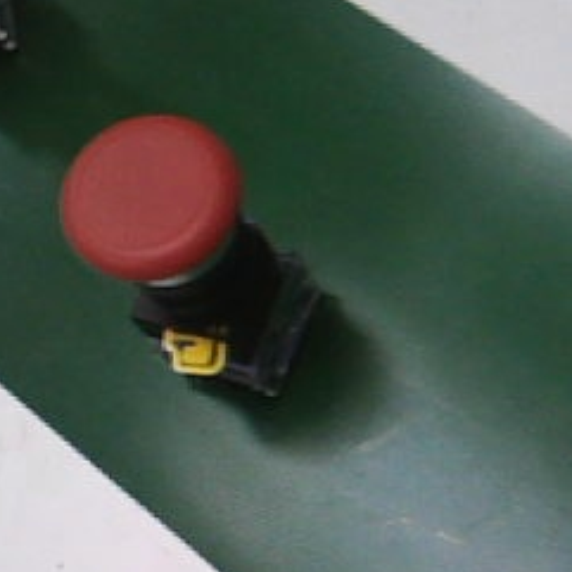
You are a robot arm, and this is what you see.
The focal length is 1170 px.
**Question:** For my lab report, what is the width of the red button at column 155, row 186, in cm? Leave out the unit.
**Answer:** 3.6

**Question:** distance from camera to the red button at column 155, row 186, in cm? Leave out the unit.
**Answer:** 23.8

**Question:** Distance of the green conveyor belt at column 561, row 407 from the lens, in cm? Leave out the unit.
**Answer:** 28.6

